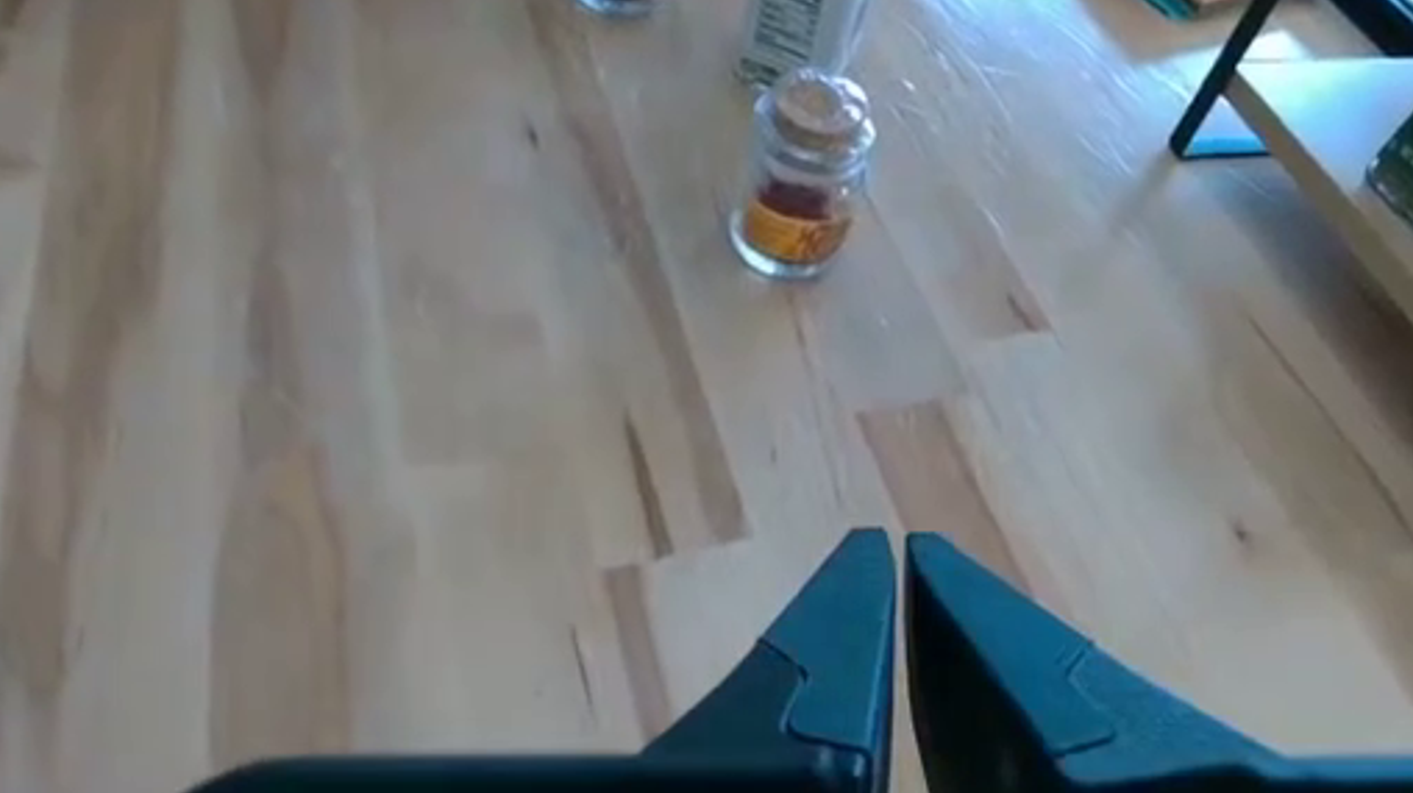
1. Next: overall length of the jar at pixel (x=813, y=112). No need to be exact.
Roughly 67 mm at its longest.
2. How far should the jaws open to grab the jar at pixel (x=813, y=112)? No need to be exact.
36 mm, roughly.
